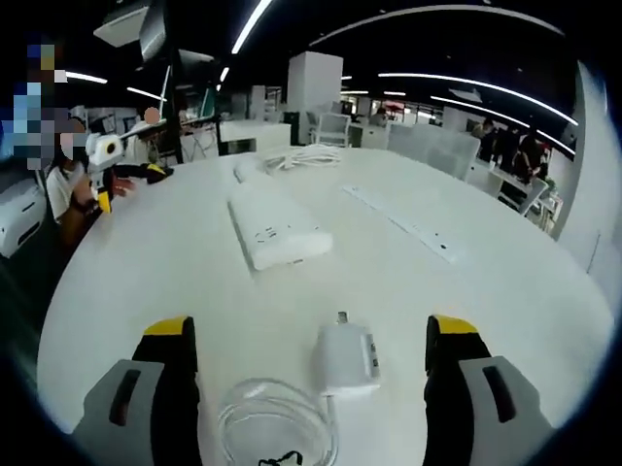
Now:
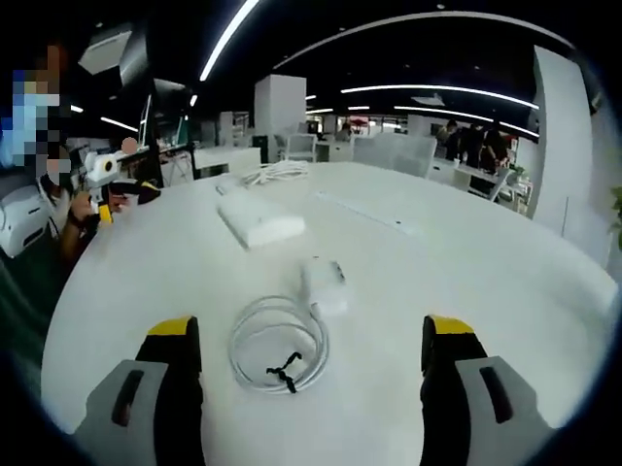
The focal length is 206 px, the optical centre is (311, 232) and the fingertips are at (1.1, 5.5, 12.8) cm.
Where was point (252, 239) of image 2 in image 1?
[261, 261]
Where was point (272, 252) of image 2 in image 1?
[288, 275]
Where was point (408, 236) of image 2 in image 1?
[450, 265]
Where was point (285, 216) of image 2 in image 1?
[308, 232]
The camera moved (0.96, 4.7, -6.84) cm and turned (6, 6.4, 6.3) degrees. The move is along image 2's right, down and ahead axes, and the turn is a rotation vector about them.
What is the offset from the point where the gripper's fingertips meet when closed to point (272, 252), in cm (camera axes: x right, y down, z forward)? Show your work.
In image 1: (288, 275)
Lens distortion: small
With the camera's turn undone = (288, 275) rotated by (-6, -6.4, -6.3) degrees = (270, 303)
Shift in y = 303 - 252 = 51 px
Pixels from centre = 303 - 232 = 71 px
Depth = (focal length * move down - pixels from centre * move ahead) / shift = (206 * 4.7 - 71 * (-6.84)) / 51 = (968.2 - (-485.64)) / 51 = 1453.84 / 51 = 28.5 cm
Right of the camera = (x - centre x) * depth / focal length = (272 - 311) * 28.5 / 206 = -5.4 cm
Down from the camera = (y - centre y) * depth / focal length = (252 - 232) * 28.5 / 206 = 2.8 cm
Offset = (right, down, depth) - fingertips = (-5.4, 2.8, 28.5) - (1.1, 5.5, 12.8) = (-6.5, -2.7, 15.7) cm
Between the fingers? no
